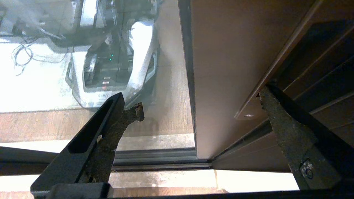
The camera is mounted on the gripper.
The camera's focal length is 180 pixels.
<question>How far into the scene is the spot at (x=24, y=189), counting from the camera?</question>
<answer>Approx. 1014 millimeters.</answer>
